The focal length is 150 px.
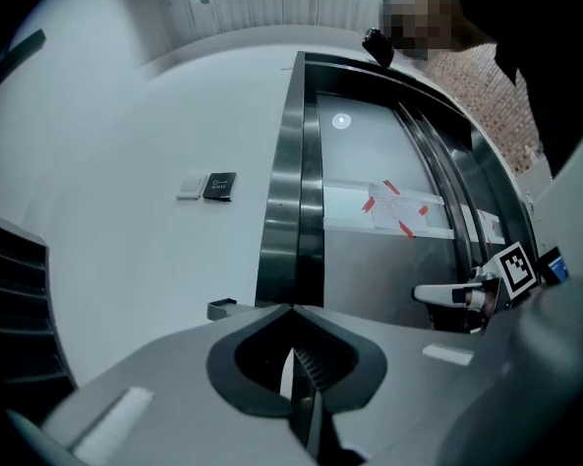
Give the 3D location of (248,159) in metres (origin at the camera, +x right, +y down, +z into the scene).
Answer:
(-0.134, -0.228, 0.422)

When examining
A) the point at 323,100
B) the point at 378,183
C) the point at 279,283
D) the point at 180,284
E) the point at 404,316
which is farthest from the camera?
the point at 323,100

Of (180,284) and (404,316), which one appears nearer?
(180,284)

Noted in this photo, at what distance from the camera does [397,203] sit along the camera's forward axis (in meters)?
0.59

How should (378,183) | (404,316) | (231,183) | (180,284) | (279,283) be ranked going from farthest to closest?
(378,183)
(404,316)
(231,183)
(180,284)
(279,283)

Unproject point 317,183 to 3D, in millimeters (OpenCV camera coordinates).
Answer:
(108, -210, 604)

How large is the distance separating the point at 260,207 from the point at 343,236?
33.5 cm

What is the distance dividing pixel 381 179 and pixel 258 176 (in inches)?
23.22

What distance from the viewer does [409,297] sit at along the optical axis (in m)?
0.47

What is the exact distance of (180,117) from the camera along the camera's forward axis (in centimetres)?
53.5

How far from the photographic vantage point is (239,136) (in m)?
0.46

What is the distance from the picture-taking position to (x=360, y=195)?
1.969ft

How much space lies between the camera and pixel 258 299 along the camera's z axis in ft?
0.86

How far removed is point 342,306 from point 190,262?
19.07 inches

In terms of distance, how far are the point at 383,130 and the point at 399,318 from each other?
1.08 meters

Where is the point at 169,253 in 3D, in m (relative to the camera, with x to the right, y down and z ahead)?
(-0.325, 0.055, 0.328)

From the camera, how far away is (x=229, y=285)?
1.016ft

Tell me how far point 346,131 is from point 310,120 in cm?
22.8

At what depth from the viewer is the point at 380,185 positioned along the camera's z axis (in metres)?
0.62

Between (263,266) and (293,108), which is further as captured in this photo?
(293,108)

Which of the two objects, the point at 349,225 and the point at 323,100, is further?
the point at 323,100

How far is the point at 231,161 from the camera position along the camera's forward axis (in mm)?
420

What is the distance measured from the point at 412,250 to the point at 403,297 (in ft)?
0.66
